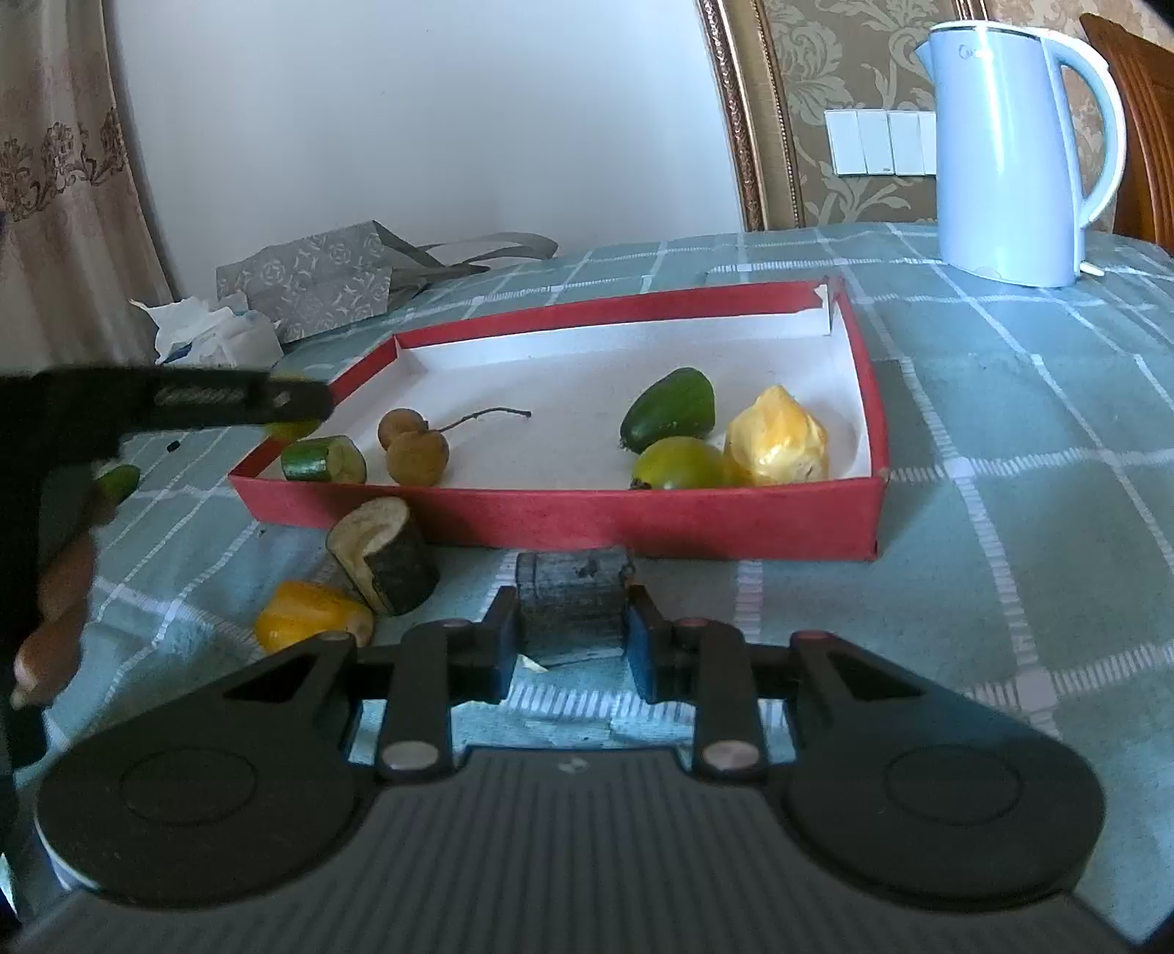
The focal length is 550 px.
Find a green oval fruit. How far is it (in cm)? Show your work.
Position in the image: (674, 405)
Endpoints: (624, 419), (713, 396)
Size in the image = √((713 − 624)² + (419 − 396)²) = 92 px
Actual size ≈ 4.0 cm
Distance from the camera = focal length × actual size / size in the image = 550 × 4.0 / 92 = 23.9 cm
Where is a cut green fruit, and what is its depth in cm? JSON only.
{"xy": [315, 459], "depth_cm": 26.0}
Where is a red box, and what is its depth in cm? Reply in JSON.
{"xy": [585, 376], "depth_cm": 32.6}
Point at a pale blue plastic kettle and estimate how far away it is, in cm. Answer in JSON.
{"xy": [988, 220], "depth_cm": 32.5}
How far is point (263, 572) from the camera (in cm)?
24.1
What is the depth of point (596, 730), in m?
0.141
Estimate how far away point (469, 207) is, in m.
0.820
